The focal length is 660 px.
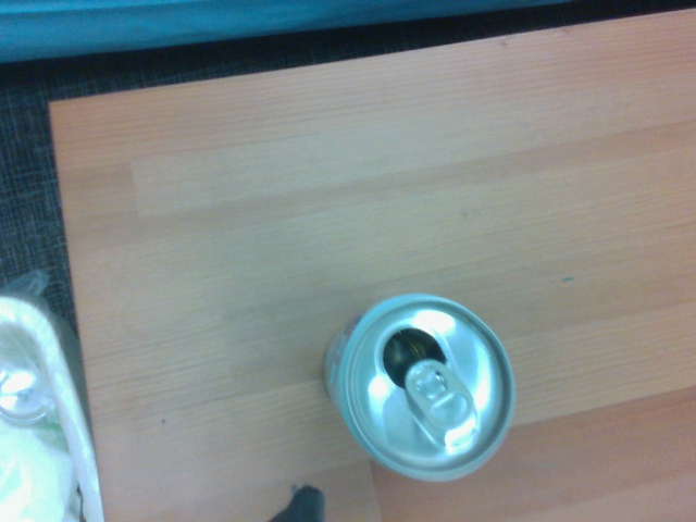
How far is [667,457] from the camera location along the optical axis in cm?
34.1

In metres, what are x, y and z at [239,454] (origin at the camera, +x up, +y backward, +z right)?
(-0.095, -0.317, -0.052)

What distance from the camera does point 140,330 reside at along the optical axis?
322 mm

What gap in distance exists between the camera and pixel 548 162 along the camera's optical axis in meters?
0.361

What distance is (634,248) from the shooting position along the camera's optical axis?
0.359m

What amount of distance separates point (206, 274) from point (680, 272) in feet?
0.827

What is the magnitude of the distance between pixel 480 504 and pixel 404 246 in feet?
0.436

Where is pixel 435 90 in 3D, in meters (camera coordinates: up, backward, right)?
(0.089, -0.360, 0.047)

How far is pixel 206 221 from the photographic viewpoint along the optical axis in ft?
1.098

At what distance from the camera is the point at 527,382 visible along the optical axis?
339 mm

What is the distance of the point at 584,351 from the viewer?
0.346 meters

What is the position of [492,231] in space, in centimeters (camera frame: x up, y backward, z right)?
(1.3, -35.1, 7.6)

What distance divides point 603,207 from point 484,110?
83mm

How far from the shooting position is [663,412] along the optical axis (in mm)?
345

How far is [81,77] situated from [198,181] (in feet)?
1.832

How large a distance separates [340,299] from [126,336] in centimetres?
10.6

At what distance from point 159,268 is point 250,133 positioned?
8.4cm

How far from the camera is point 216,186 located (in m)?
0.338
